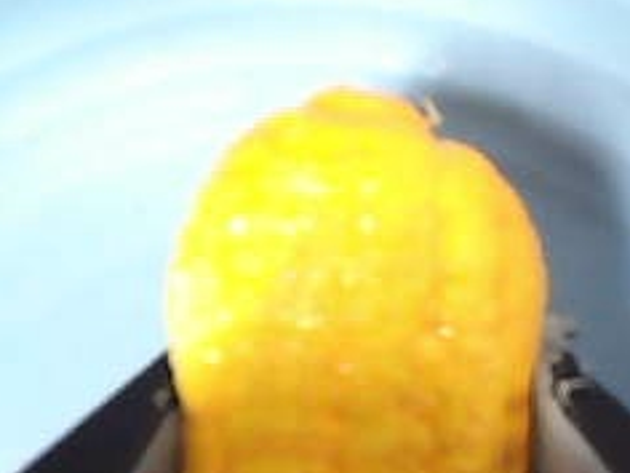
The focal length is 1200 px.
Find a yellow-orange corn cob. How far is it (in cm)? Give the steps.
Position in the image: (359, 271)
Endpoints: (187, 437), (528, 446)
Size in pixels = sqrt((528 - 187)^2 + (446 - 437)^2) = 341 px
Actual size: about 3.2 cm
Depth = focal length * actual size / size in pixels = 1200 * 3.2 / 341 = 11.3 cm
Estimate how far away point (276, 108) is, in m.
0.16
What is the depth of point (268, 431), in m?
0.11
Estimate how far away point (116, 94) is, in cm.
15.8
